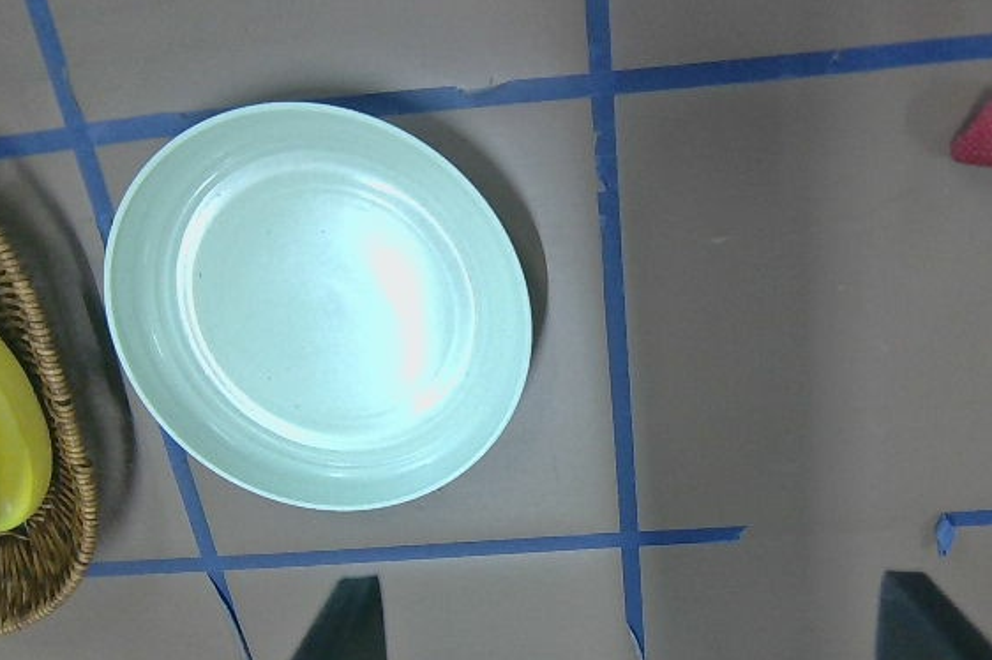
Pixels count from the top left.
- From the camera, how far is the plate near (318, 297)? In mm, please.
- 392 mm
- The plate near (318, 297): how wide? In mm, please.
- 194 mm
